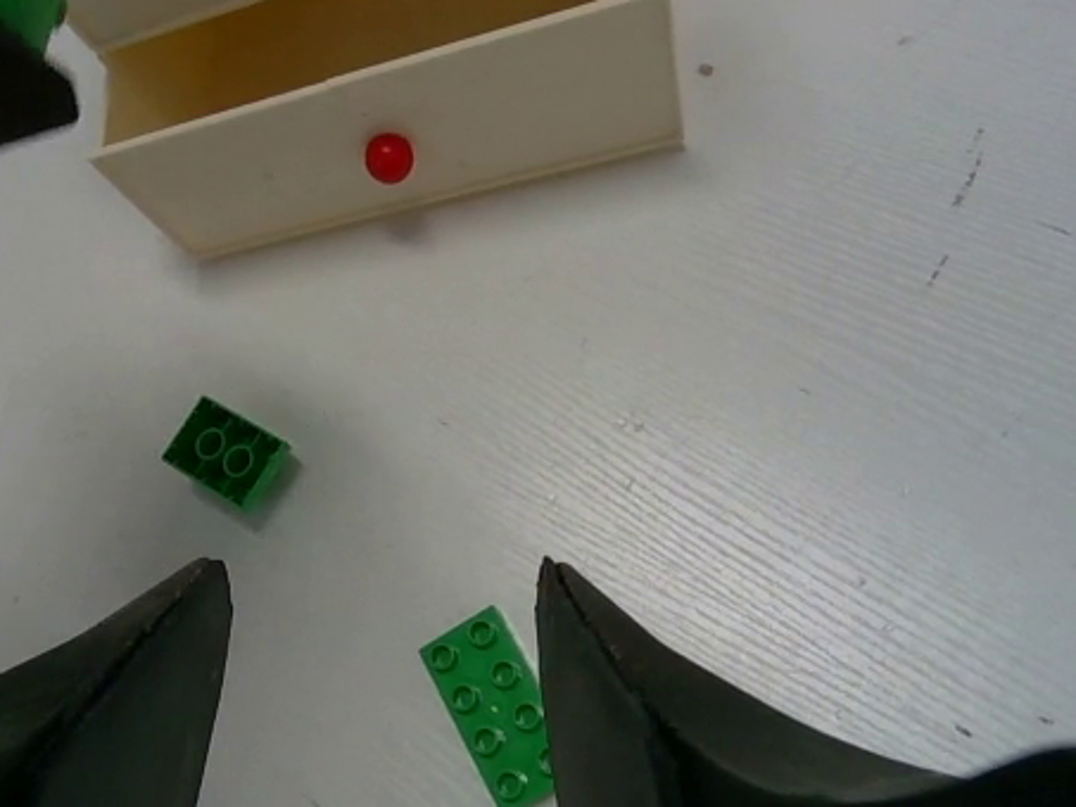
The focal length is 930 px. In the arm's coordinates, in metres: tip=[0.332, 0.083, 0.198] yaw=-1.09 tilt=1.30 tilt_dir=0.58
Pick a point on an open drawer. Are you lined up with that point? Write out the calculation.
Open drawer: pixel (540, 122)
Where the gripper would land if it went straight down: (576, 729)
Offset right in the image ≈ 0.005 m (measured parallel to the ground, though from here the point appears left of the landing spot)
Offset up in the image ≈ 0.220 m
Image right, in the arm's axes = (cos(yaw), sin(yaw)) = (cos(-1.09), sin(-1.09)) = (0.462, -0.887)
Image up, in the arm's axes = (-sin(yaw), cos(yaw)) = (0.887, 0.462)
Move = offset right × image right + offset up × image up = 0.005 × (0.462, -0.887) + 0.220 × (0.887, 0.462) = (0.197, 0.097) m
Target = tip + move = (0.332, 0.083) + (0.197, 0.097) = (0.529, 0.180) m
Length of the move = √(0.197² + 0.097²) = 0.220 m
Lined up (within 0.02 m)? 0.220 ≥ 0.02, so no
